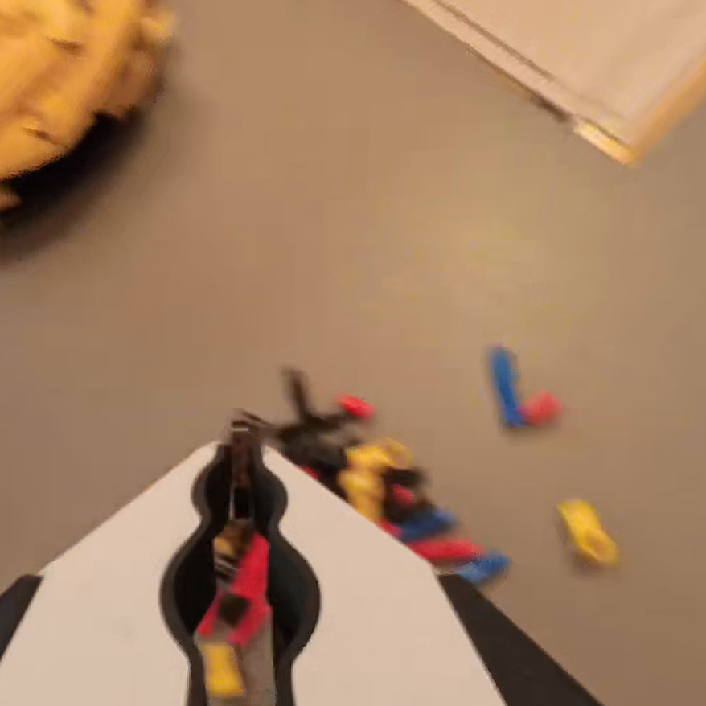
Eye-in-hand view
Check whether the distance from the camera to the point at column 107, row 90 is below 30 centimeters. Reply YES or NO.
YES
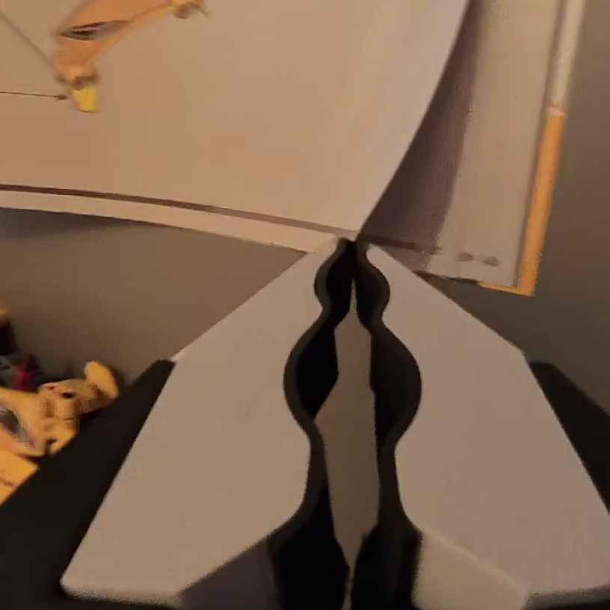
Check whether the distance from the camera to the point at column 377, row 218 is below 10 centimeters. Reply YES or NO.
NO
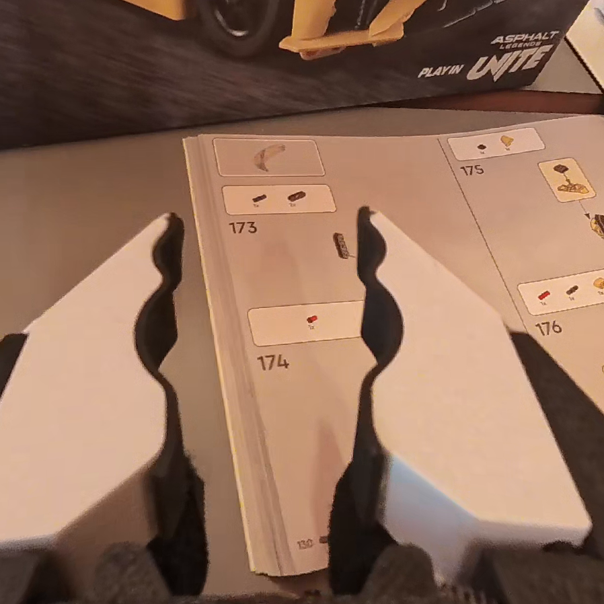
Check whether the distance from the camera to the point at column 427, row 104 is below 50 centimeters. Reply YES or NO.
YES
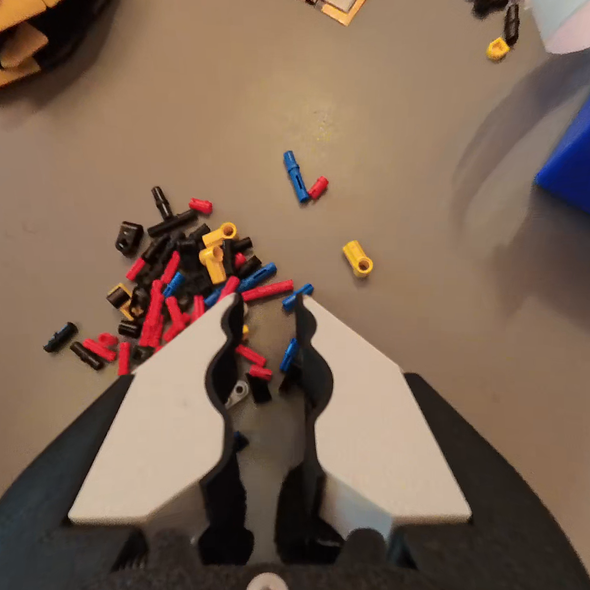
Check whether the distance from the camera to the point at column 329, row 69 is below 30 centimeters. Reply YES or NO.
YES
